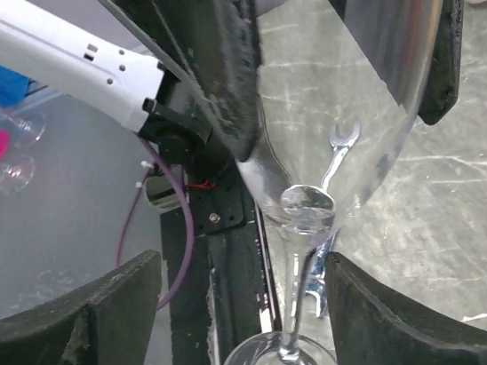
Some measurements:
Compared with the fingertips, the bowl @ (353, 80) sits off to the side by 27mm right.
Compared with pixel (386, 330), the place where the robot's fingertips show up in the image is higher.
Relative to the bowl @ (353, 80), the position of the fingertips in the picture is lower.
